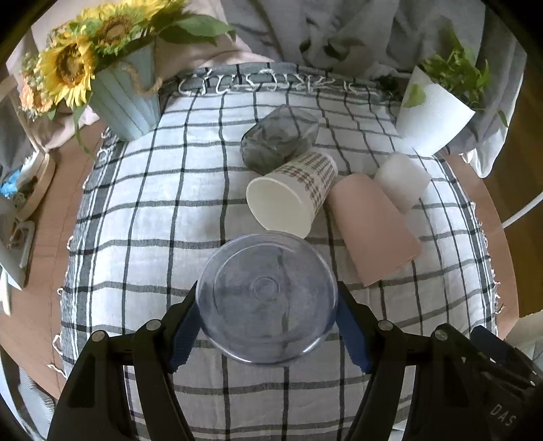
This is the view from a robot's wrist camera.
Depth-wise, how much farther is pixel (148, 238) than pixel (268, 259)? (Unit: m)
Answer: 0.120 m
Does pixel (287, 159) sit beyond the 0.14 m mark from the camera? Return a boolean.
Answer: true
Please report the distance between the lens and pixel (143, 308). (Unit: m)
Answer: 0.189 m
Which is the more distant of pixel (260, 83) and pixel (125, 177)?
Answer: pixel (260, 83)
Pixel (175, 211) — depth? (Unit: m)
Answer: 0.239 m
